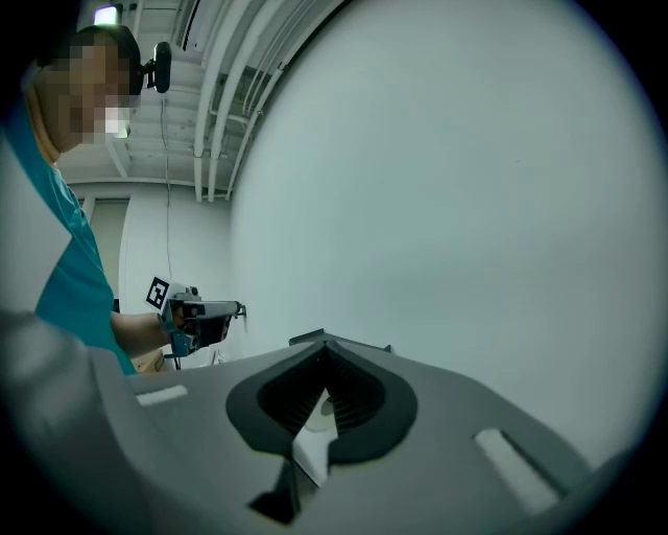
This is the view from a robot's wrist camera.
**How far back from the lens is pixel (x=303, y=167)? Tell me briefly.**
Approximately 40.9 centimeters.

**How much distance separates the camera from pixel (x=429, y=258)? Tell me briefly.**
Roughly 18.0 centimeters from the viewpoint.

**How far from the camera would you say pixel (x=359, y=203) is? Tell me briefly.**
The camera is 26.2 centimeters from pixel (x=359, y=203).

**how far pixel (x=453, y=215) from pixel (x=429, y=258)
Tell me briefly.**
5.9 centimeters or so.

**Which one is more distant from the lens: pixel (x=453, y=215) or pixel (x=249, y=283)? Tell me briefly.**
Pixel (x=249, y=283) is the more distant one.

